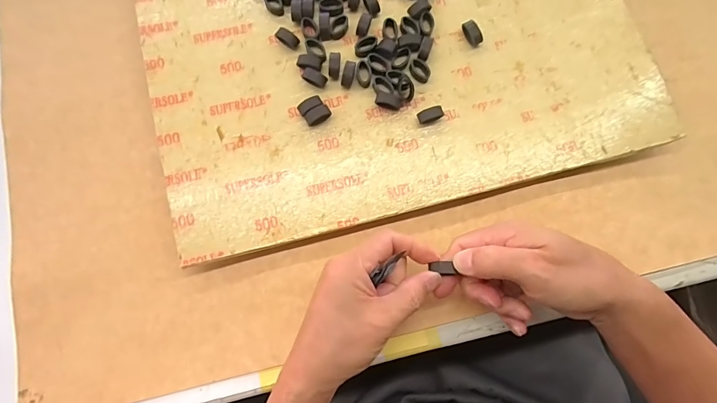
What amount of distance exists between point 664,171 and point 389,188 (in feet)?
0.801

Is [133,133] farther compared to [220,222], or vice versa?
[133,133]

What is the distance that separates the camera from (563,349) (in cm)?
49.5

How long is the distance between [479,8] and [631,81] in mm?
147

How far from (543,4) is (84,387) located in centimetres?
51.4

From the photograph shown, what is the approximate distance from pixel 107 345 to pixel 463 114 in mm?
356

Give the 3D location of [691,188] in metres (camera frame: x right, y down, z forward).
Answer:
(0.290, -0.011, 0.349)

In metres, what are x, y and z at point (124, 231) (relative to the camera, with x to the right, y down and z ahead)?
(-0.203, 0.026, 0.347)

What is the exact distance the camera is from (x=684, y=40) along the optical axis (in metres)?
0.377

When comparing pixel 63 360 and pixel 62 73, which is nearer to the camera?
pixel 63 360

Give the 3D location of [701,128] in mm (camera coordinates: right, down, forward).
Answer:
(309, -66, 360)

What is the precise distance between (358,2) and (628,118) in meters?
0.256

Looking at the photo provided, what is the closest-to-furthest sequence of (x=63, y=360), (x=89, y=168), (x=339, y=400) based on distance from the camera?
(x=63, y=360) < (x=89, y=168) < (x=339, y=400)

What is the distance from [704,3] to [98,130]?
0.585 metres

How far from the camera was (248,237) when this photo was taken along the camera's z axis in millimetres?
329

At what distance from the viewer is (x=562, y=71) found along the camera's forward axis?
35.5 centimetres

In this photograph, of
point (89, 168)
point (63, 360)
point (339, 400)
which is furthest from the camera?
point (339, 400)

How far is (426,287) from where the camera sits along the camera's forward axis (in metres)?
0.287

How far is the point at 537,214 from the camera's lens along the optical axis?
0.343 metres

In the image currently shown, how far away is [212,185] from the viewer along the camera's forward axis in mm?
335

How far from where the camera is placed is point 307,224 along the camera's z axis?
0.332 m

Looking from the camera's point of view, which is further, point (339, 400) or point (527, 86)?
point (339, 400)

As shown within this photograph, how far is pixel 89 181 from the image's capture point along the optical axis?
35.7 centimetres
